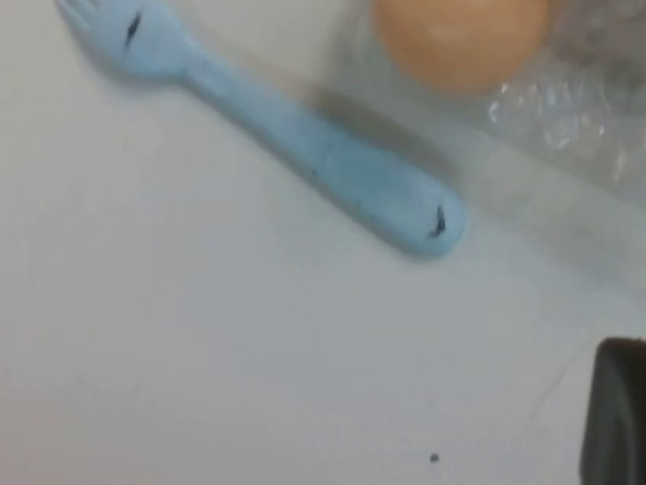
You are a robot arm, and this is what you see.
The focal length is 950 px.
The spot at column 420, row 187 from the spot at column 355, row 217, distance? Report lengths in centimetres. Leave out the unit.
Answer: 2.7
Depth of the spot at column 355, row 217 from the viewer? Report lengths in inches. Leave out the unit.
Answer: 12.0
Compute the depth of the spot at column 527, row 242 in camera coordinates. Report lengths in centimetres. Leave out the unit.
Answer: 28.7
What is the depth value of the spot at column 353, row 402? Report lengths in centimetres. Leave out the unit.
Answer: 31.7
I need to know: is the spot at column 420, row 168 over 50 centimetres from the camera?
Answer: No.
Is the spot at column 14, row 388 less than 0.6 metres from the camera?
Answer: Yes.
